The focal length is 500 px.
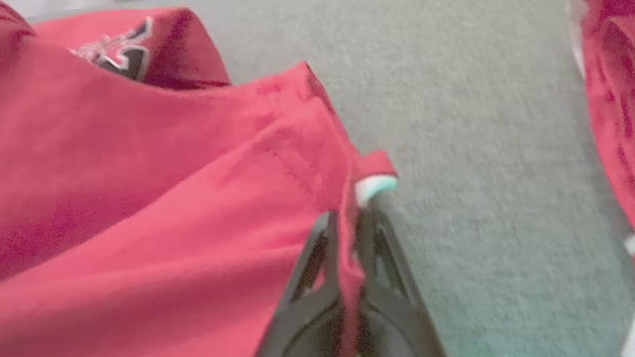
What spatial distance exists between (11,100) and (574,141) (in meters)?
0.18

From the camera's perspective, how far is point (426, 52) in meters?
0.22

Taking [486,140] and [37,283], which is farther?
[486,140]

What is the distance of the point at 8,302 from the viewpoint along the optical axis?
10.2cm

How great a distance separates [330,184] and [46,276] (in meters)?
0.07

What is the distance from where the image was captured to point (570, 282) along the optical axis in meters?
0.13

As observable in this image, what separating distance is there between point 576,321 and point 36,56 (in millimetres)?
169

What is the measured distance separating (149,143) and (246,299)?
0.07 m

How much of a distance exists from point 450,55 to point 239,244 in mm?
145

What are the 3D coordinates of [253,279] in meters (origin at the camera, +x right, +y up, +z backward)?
(-0.013, -0.021, -0.101)

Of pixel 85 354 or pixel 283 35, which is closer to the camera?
pixel 85 354

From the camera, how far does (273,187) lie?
11.3 cm

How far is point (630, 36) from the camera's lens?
0.14 metres

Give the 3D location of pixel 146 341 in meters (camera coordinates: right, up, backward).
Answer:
(-0.034, -0.033, -0.102)

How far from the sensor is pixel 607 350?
121 mm

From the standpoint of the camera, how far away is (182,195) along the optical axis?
0.390ft

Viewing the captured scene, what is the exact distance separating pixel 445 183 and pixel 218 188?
8.1cm

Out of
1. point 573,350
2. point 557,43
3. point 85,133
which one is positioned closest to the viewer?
point 573,350

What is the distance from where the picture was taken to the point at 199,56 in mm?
205

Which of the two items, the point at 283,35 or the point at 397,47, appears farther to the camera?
the point at 283,35

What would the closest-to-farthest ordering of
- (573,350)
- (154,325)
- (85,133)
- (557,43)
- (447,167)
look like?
(154,325)
(573,350)
(85,133)
(447,167)
(557,43)

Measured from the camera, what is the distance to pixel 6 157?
13.8cm

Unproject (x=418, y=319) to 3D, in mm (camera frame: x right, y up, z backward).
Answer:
(15, -21, -73)
